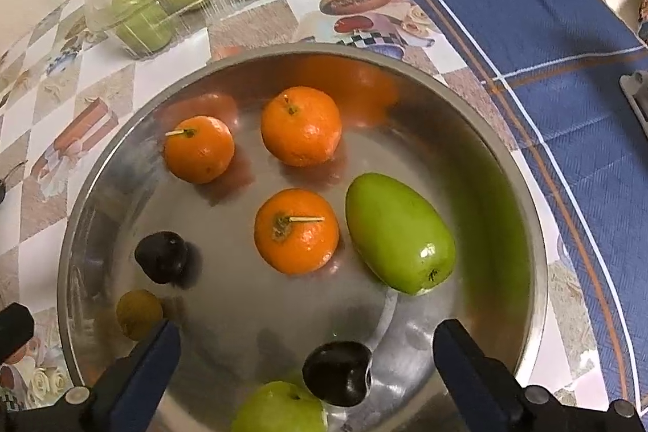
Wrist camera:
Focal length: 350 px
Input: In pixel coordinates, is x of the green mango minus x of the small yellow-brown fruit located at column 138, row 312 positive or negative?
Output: Positive.
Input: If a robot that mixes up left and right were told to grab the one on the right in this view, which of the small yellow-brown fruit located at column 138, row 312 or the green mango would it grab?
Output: The small yellow-brown fruit.
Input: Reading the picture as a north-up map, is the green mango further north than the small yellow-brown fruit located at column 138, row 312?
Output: Yes.
